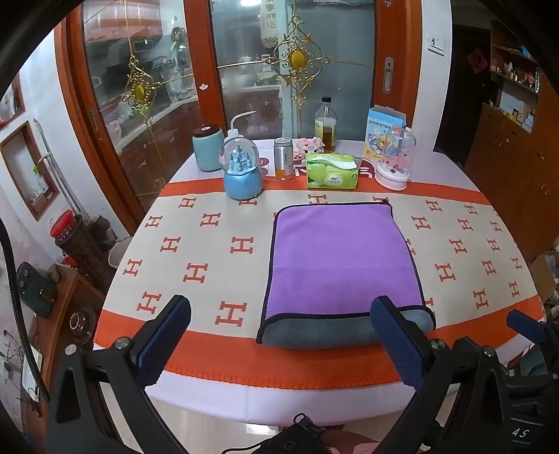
**From where this photo was taken, how far away is point column 398, row 106?**
Roughly 66.4 centimetres.

**From where this photo was taken, how far away is point column 191, row 156?**
Roughly 76.7 centimetres.

**From where this photo was taken, how far away is point column 339, row 73?**
Roughly 62.3 centimetres.

**From where this photo was taken, how far away is point column 350, row 310?**
Roughly 32.8 centimetres.

